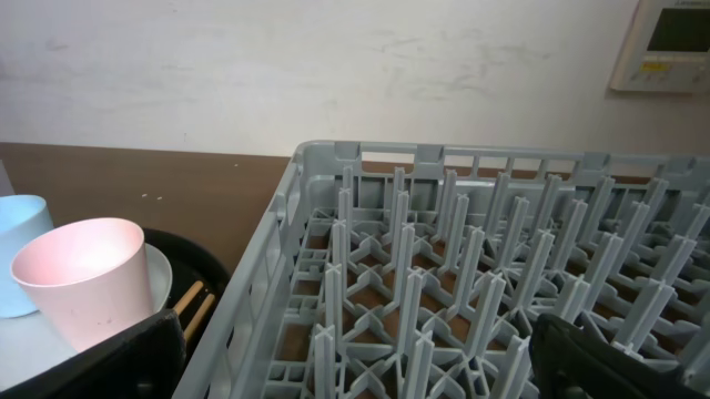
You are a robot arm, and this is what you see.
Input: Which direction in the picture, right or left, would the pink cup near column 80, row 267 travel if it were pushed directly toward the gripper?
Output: Right
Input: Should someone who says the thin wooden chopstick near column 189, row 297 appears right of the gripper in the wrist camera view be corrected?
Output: Yes
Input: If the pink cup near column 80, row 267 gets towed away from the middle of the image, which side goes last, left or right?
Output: Right
